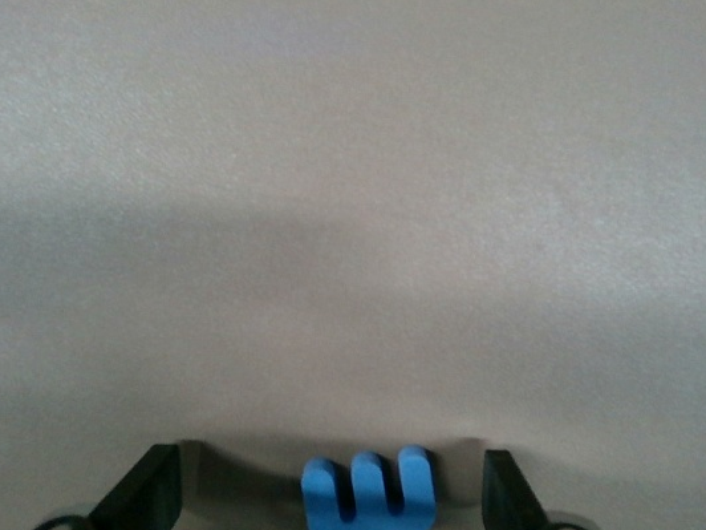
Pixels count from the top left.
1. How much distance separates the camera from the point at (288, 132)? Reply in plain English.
Its depth is about 14.4 cm.
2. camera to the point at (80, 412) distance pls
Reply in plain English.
Close to 14.8 cm.
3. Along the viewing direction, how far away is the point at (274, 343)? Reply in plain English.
Maybe 14.6 cm.
